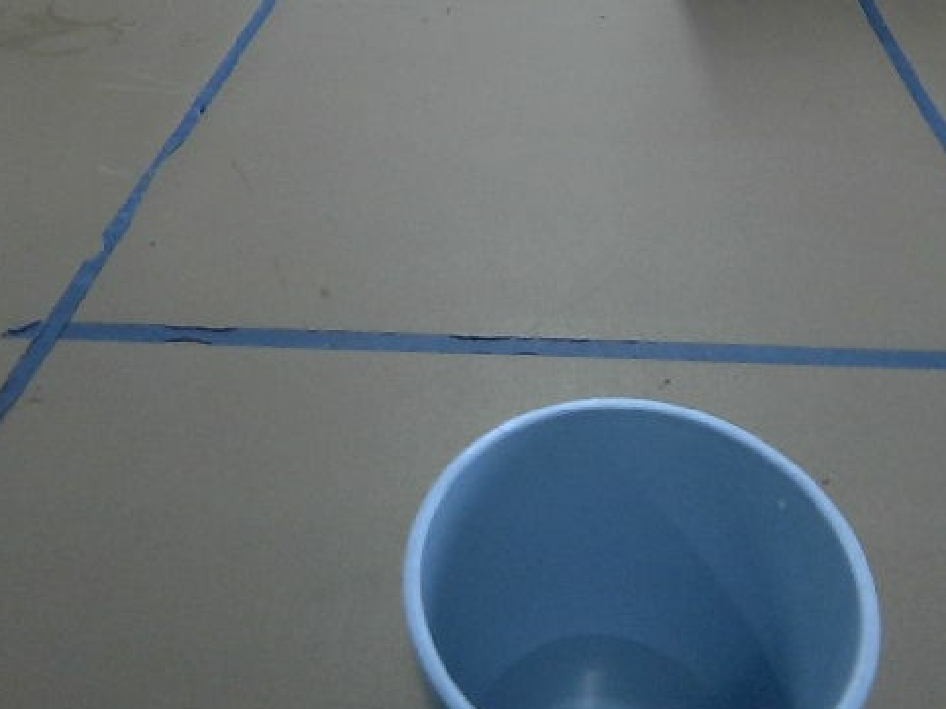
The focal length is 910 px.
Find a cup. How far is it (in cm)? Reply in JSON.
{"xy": [632, 578], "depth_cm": 20.9}
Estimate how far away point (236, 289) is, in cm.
37.8
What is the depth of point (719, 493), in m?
0.18
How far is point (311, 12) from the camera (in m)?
0.60
